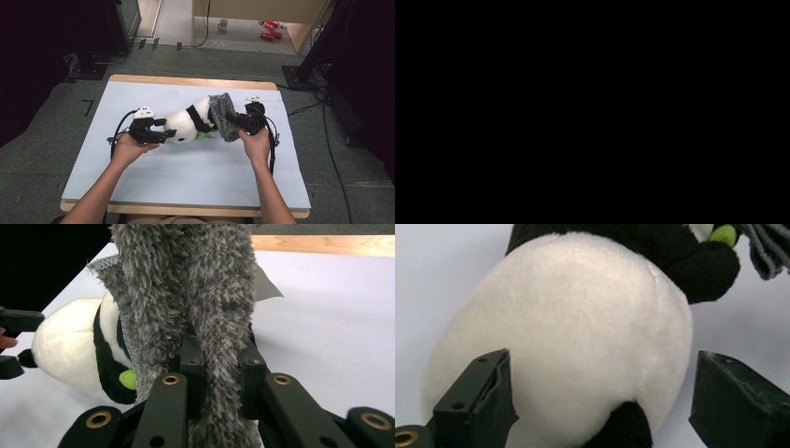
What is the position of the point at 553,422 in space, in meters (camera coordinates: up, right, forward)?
(-0.036, -0.016, 0.133)

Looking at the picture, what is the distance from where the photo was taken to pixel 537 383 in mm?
132

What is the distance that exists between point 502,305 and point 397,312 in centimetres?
15.8

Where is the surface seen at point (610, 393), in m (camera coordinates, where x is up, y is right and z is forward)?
(-0.024, 0.007, 0.134)

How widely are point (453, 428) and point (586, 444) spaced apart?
8.1 centimetres

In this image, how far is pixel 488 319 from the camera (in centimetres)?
13.7

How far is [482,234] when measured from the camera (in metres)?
0.338

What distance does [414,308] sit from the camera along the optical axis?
25.4cm

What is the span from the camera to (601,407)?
0.133m

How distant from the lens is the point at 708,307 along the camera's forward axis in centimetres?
34.2

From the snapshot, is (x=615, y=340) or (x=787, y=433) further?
(x=615, y=340)

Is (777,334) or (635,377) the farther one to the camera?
(777,334)

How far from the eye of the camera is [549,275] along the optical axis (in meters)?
0.138

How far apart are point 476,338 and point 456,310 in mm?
146

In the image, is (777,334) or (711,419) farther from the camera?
(777,334)

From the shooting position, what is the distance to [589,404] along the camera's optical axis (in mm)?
132

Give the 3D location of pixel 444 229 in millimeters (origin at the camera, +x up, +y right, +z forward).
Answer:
(106, -148, 329)

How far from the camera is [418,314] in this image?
0.825ft

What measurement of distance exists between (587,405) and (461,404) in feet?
0.232

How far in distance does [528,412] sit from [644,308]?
0.064 m

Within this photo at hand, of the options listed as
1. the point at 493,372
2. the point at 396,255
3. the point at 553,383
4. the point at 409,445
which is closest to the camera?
the point at 409,445

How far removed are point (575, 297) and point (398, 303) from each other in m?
0.188

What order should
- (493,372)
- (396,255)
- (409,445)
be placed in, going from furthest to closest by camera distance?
(396,255), (493,372), (409,445)
